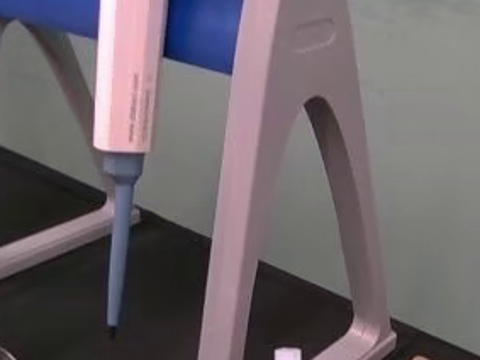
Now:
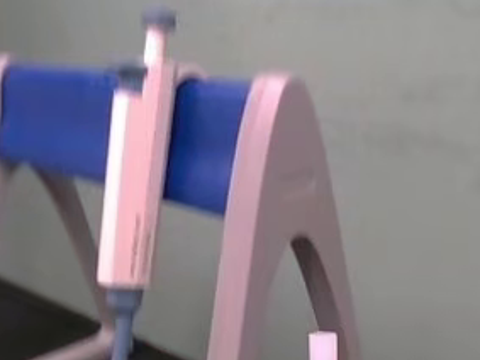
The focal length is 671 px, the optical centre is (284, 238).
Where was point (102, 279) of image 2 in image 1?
[98, 144]
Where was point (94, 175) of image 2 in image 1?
[89, 32]
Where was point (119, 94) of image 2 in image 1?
out of view
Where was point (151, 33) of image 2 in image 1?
out of view
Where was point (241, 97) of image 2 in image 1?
out of view
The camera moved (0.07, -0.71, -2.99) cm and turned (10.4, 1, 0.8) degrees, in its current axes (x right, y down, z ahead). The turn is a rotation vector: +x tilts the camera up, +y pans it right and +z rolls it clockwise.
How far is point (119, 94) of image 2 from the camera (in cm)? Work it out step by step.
Same point in image 1: out of view, so can't triangulate
Depth by eye ≈ 34.2 cm
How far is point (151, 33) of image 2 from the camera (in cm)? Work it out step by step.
Same point in image 1: out of view, so can't triangulate
Depth by eye ≈ 34.6 cm
